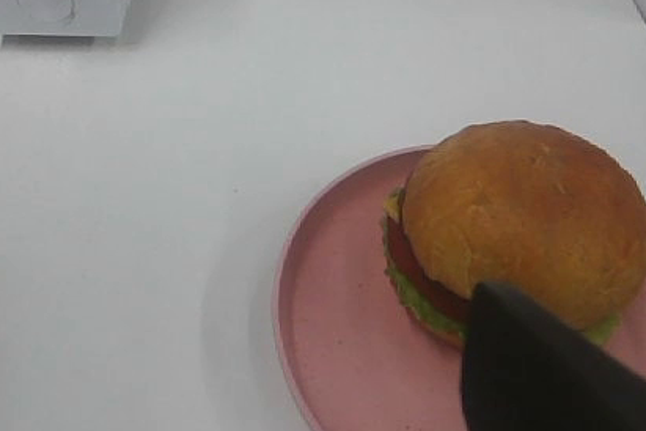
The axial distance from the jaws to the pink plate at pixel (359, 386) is 0.19 m.
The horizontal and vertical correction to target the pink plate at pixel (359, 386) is 0.06 m to the right and 0.16 m down.
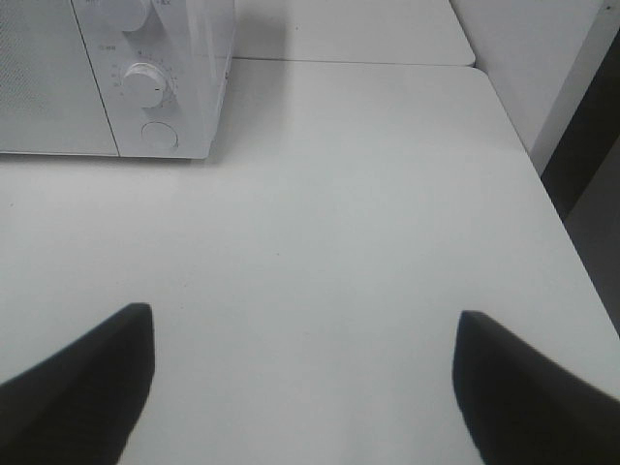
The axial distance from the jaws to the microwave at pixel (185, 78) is 0.36 m.
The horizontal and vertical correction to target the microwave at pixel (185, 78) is 0.11 m to the left and 0.03 m up.
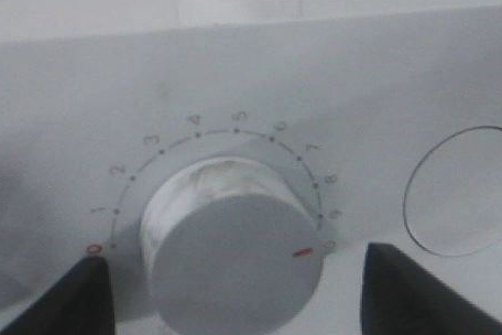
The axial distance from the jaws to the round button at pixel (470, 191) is 0.02 m.
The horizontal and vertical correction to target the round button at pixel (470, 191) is 0.06 m to the right and 0.01 m up.
